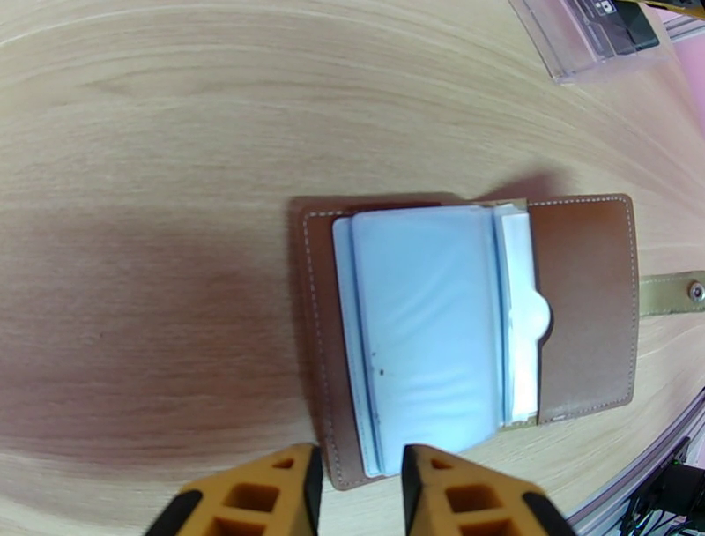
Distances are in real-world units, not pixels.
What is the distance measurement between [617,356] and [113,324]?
212 mm

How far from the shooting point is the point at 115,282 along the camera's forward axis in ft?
0.334

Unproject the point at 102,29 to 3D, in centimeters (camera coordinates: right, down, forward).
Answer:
(-10.4, -10.0, 9.3)

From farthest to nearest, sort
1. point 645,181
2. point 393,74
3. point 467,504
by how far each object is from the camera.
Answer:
point 645,181, point 393,74, point 467,504

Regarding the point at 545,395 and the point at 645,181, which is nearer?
the point at 545,395

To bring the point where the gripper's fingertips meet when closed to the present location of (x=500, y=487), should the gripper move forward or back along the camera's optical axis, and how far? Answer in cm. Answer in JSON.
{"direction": "back", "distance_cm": 2.5}

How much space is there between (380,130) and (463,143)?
0.040 meters

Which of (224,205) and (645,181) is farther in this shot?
(645,181)

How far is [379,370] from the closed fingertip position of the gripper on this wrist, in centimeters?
3.5

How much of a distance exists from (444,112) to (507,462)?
0.171m

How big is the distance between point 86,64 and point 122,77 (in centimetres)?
2.1

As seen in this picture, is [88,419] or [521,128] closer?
[88,419]

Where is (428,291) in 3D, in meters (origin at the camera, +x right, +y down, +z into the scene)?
(0.025, 0.005, 0.128)

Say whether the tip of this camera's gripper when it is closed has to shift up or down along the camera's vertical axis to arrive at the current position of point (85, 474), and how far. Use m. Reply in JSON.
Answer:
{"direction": "down", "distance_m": 0.027}

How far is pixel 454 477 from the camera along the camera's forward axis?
2.78 inches

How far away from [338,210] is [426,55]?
0.090 m

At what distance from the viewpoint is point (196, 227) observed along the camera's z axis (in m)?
0.112

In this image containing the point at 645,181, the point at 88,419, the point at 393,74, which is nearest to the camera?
the point at 88,419

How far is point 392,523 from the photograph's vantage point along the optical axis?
136 millimetres

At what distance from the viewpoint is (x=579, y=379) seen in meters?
0.144

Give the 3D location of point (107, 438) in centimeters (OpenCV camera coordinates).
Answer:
(-8.9, 5.8, 9.8)

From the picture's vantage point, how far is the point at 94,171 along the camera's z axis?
98 mm

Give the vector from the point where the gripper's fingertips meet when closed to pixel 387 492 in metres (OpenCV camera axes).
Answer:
(0.011, 0.042, 0.045)

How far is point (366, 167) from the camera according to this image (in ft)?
0.437

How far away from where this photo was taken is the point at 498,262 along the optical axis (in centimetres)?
14.5

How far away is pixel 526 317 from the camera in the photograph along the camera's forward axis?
14.5 centimetres

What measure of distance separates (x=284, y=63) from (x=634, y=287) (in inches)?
7.26
